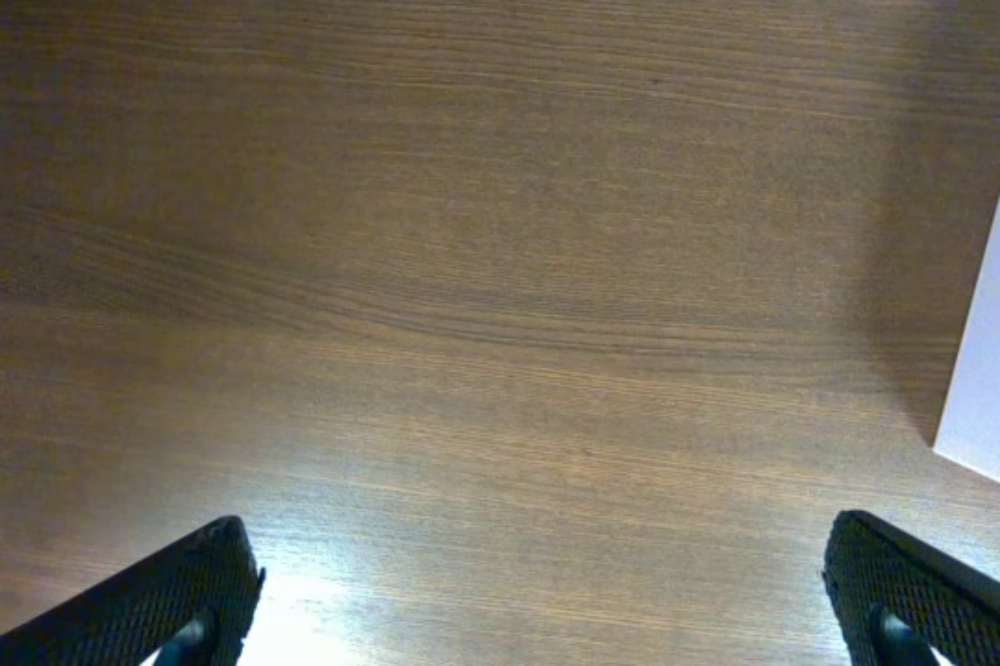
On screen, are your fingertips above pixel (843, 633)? yes
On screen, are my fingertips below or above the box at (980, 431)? below
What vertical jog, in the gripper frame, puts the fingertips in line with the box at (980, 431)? 12.4 centimeters down
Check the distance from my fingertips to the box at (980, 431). about 34.2 centimeters
